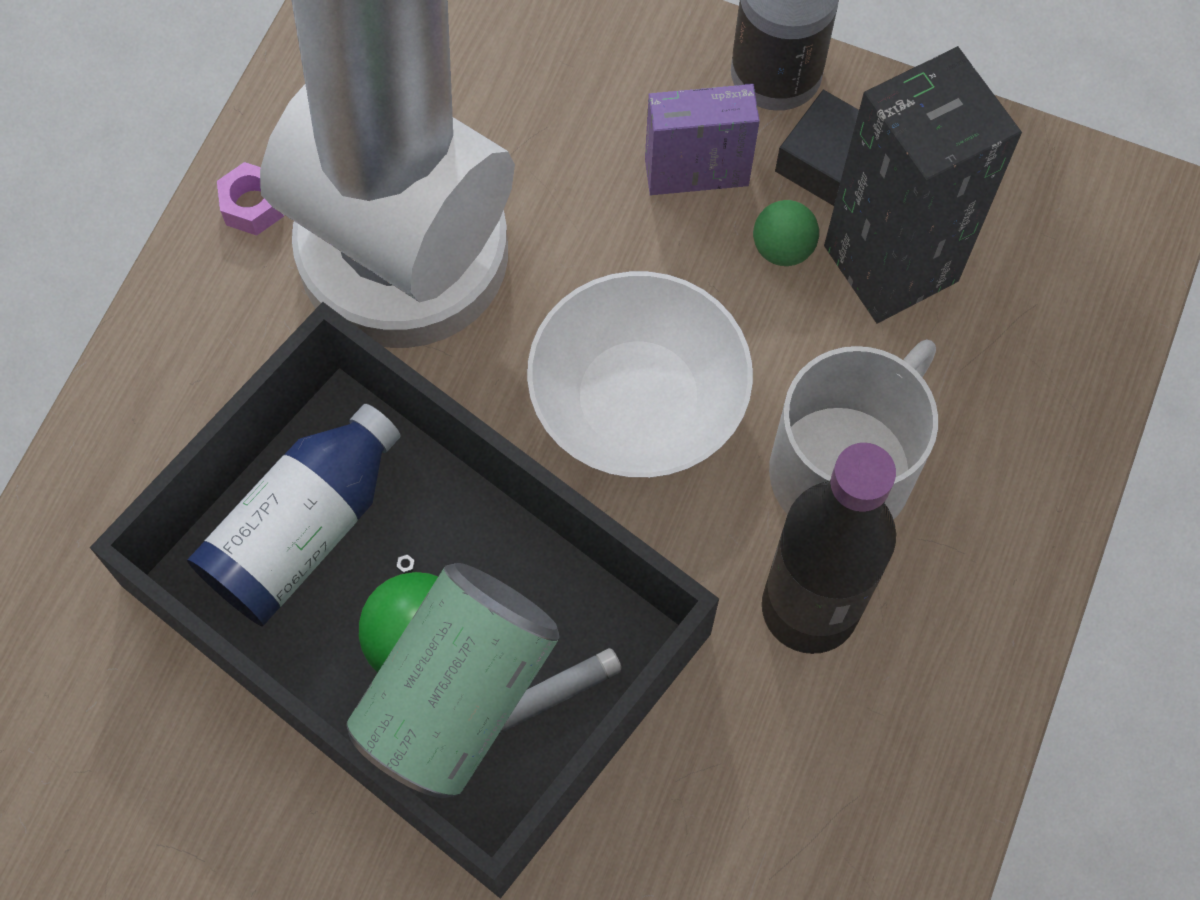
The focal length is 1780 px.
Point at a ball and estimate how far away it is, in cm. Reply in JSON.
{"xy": [786, 233], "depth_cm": 113.6}
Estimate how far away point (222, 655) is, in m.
0.996
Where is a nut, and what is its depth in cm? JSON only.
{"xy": [243, 215], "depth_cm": 116.0}
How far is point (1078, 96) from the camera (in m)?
2.262
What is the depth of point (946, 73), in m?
1.010
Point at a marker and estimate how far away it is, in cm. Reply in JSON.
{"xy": [564, 686], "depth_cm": 104.9}
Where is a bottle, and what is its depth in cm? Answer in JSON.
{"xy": [832, 553], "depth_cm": 92.9}
